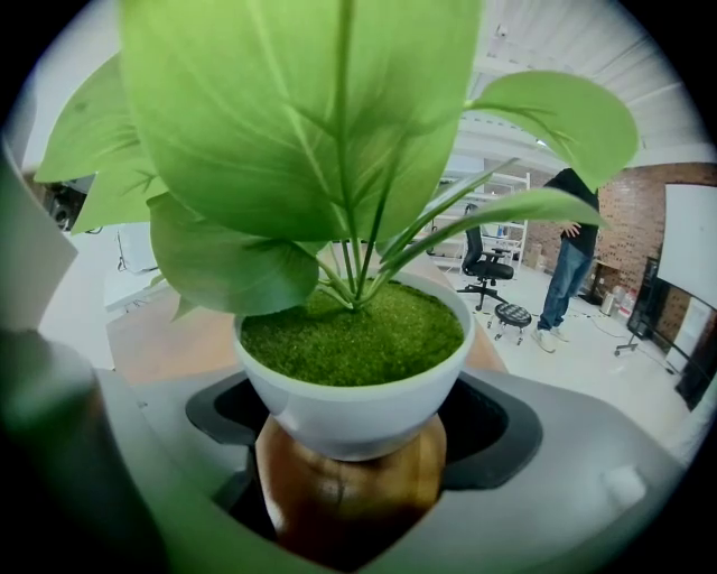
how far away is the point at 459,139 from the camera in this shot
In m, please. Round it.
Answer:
2.42 metres.
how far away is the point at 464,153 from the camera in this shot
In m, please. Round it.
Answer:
2.60 metres.
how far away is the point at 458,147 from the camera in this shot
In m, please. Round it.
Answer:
2.49 metres.
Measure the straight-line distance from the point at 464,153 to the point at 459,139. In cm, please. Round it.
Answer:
30 centimetres.
